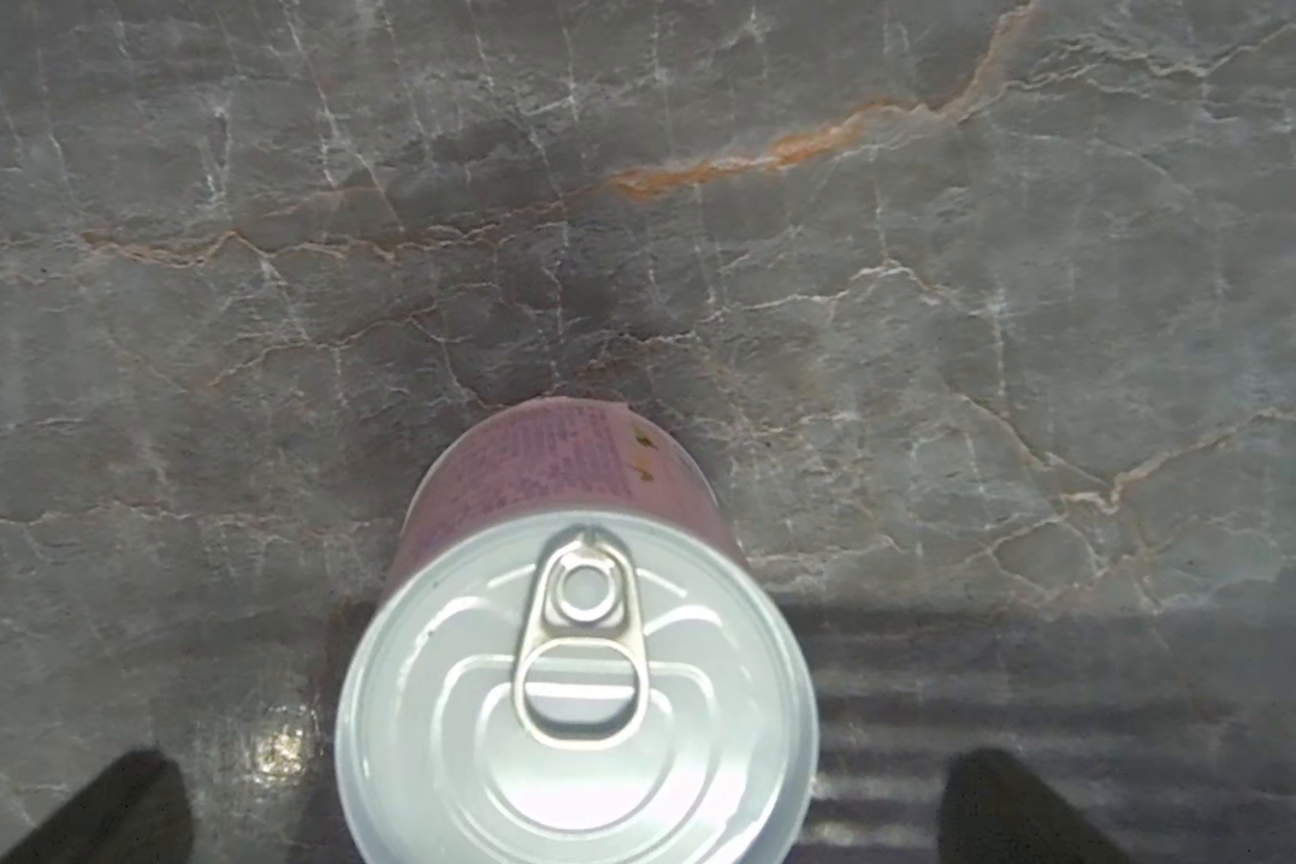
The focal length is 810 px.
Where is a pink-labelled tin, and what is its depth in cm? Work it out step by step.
Position in the image: (577, 702)
Edge pixels: (347, 815), (759, 587)
Size in the image = sqrt((759 - 347)**2 + (815 - 587)**2) = 471 px
Actual size ~ 7.3 cm
Distance = focal length * actual size / size in the image = 810 * 7.3 / 471 = 12.6 cm
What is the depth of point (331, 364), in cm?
17.7
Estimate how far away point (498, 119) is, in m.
0.169
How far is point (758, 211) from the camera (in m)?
0.174
